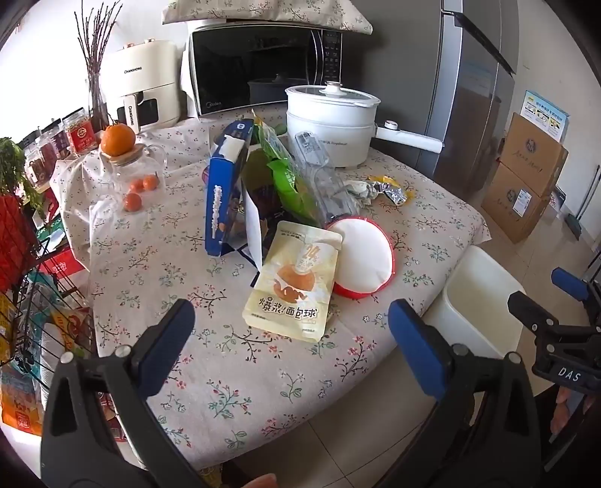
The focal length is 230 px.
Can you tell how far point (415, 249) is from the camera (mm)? About 353mm.
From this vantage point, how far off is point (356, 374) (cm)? About 23cm.
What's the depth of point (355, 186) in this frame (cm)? About 41cm.
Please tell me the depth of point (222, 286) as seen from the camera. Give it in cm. About 30cm.
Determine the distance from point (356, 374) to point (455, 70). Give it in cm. About 74cm.
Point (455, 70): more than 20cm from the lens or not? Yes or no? Yes.
